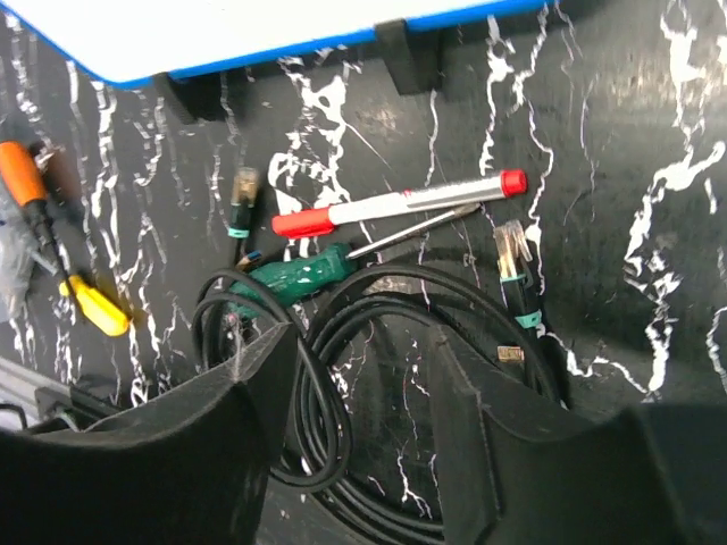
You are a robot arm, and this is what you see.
how far is it the green-handled screwdriver at (301, 275) to point (34, 341)
Tell me briefly. -> 44.8 centimetres or so.
Quick one: depth of the red marker at (402, 201)? Answer in a sentence. -> It's about 23.3 centimetres away.
please estimate depth for the green-handled screwdriver at (301, 275)
Answer in a sentence. -> The camera is 26.0 centimetres from the green-handled screwdriver at (301, 275).
Tell me if point (682, 279) is farther away than point (394, 115). -> no
What distance is point (34, 341) from the camera at? Answer in a sentence. -> The depth is 55.4 centimetres.
At what distance from the camera does point (646, 269) appear? Tell me briefly. -> About 18.0 centimetres from the camera.
Guess how far point (574, 127) is from the lens. Tell me briefly. -> Approximately 18.6 centimetres.
